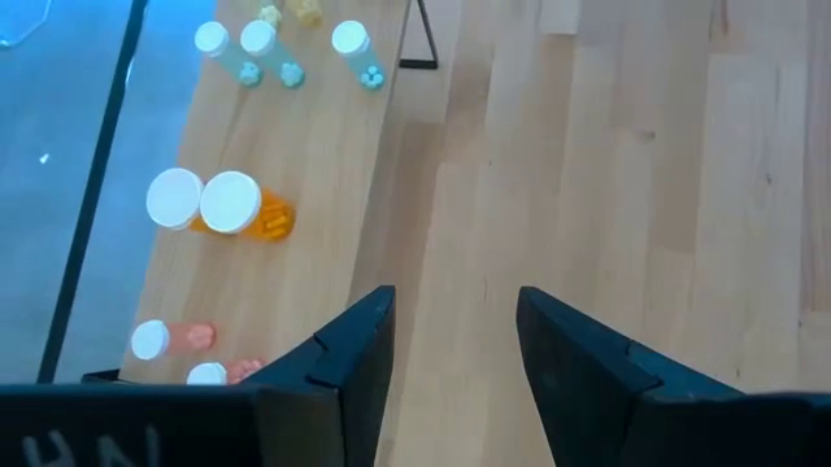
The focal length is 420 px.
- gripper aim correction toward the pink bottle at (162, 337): left by 0.196 metres, then down by 0.116 metres
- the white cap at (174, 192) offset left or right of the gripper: left by 0.194 metres
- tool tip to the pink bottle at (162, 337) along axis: 0.162 metres
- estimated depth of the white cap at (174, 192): 0.313 metres
